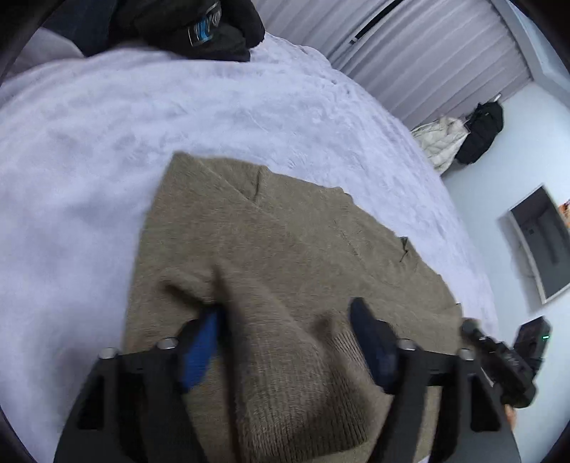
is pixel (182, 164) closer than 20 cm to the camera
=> Yes
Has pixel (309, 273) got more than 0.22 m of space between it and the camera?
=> No
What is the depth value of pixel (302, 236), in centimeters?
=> 17.4
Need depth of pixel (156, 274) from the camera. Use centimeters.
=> 10.3
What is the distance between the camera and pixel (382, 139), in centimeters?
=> 54.9
